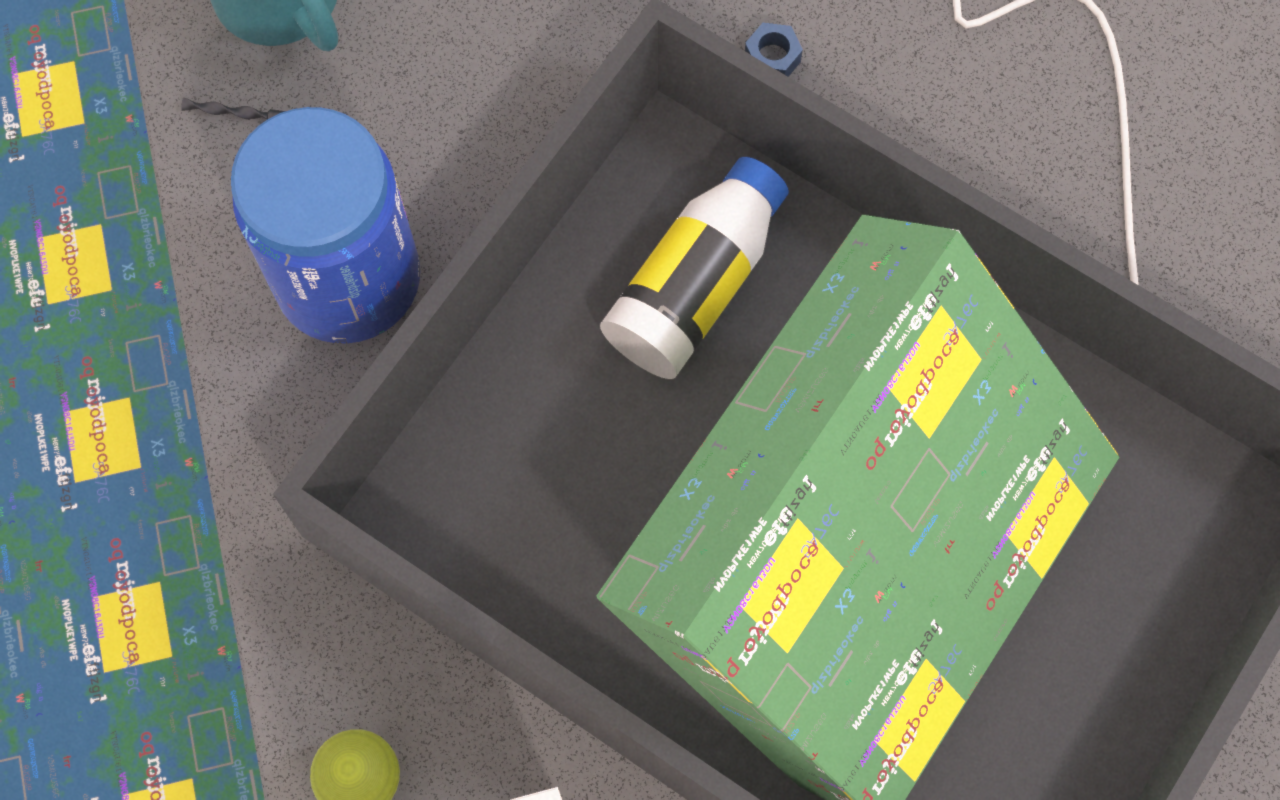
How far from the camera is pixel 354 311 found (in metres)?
0.91

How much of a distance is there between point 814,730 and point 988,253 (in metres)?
0.26

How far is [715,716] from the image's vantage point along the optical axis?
2.912ft

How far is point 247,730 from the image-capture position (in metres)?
1.81

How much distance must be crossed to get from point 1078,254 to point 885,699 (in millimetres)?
226

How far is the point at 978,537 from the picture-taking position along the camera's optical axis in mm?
836

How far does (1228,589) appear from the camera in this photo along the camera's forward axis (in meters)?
0.91

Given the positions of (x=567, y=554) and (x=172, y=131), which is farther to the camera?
(x=172, y=131)

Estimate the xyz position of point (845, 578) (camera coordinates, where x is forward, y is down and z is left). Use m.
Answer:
(0.788, 0.073, -0.084)

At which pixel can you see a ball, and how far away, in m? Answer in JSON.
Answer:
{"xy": [355, 768], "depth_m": 0.845}

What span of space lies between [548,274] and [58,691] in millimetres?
1058

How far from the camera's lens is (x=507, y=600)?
0.91 metres

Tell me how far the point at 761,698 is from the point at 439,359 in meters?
0.25

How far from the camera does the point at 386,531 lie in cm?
91.7

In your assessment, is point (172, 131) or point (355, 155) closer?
point (355, 155)

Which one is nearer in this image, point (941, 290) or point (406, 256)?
point (941, 290)

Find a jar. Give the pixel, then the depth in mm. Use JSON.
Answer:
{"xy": [326, 224], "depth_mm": 838}

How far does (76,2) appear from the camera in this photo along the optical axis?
205.9cm

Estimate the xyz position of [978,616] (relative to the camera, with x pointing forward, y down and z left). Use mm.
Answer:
(846, 95, -149)
